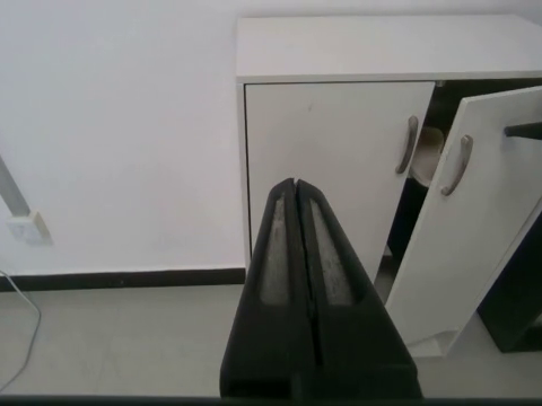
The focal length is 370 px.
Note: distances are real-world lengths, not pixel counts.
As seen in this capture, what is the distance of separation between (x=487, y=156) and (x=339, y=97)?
0.710 ft

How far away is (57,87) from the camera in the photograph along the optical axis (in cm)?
69.4

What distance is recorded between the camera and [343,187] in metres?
0.545

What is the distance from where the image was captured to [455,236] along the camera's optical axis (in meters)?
0.595

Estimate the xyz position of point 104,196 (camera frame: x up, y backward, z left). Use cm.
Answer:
(1.4, -86.5, 39.3)

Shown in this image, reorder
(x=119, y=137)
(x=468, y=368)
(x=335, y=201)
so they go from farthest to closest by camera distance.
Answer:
(x=468, y=368) → (x=119, y=137) → (x=335, y=201)

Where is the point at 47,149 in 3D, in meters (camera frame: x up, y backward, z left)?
(0.113, -0.777, 0.473)

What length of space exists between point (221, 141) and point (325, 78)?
39.3cm

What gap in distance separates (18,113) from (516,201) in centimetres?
90.7

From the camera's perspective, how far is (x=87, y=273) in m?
1.029

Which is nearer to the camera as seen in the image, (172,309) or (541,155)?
(541,155)

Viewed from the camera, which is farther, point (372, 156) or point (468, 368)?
point (468, 368)

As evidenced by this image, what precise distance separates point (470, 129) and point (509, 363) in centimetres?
80.5

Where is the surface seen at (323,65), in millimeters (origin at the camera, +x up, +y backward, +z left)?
(165, -450, -62)

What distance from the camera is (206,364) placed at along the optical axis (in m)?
0.921

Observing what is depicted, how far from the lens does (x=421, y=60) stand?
0.473 m

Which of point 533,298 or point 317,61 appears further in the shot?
point 533,298

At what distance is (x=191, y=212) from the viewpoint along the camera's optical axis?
913 millimetres

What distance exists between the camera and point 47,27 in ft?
2.063

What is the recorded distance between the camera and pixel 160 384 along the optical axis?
0.884m

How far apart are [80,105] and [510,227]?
81.2 cm

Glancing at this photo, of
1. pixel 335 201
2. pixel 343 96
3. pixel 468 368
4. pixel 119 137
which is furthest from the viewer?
pixel 468 368

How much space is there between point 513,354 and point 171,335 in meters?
0.901
